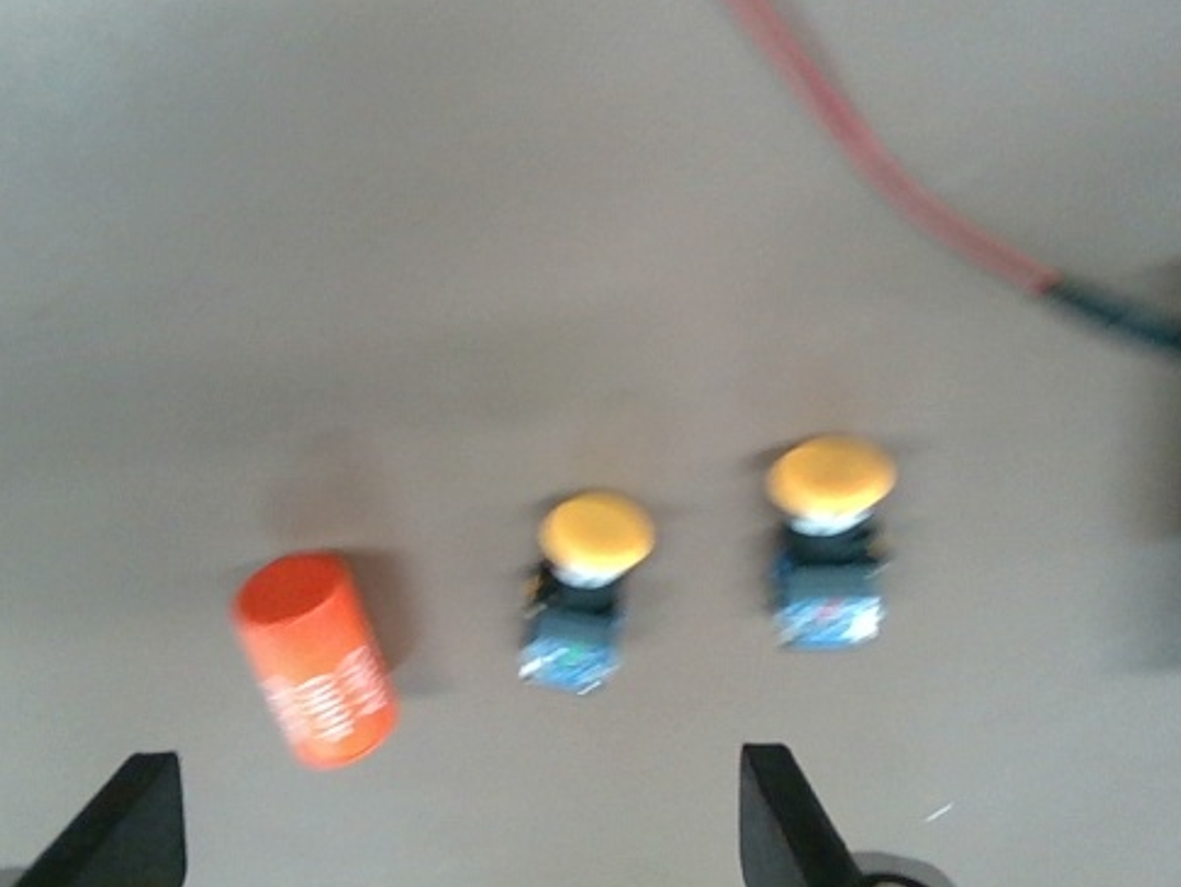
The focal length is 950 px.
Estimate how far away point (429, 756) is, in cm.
45.5
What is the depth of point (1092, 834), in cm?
44.4
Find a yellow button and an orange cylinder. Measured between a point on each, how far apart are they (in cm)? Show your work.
Yellow button: at (829, 476), depth ≈ 33.3 cm
Orange cylinder: at (300, 620), depth ≈ 36.5 cm
Offset across the image ≈ 20.3 cm
Depth offset = 36.5 - 33.3 = 3.2 cm
Total distance = √(offset across the image² + depth offset²) = √(20.3² + 3.2²) = 20.6 cm
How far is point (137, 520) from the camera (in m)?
0.396
